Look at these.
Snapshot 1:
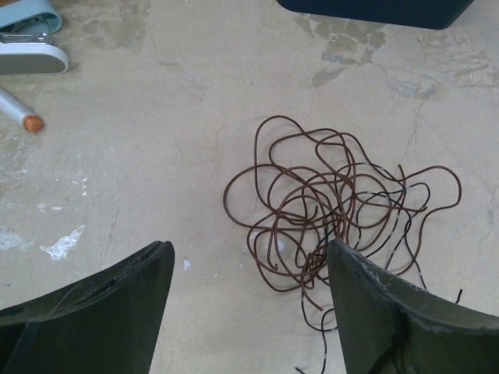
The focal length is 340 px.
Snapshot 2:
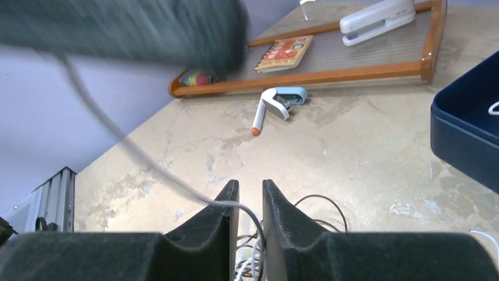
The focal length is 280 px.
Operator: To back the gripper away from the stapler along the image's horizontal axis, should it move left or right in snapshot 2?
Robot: left
